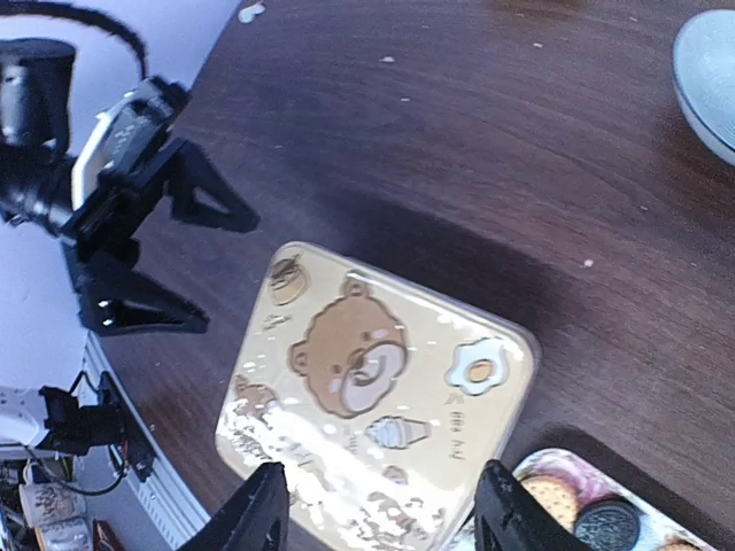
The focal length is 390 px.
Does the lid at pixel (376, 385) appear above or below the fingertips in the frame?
Above
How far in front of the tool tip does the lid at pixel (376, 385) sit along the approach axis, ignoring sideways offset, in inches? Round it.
4in
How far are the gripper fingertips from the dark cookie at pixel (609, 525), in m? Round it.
0.19m
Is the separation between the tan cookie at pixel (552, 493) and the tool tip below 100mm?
No
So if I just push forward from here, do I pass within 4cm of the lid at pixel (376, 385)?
No
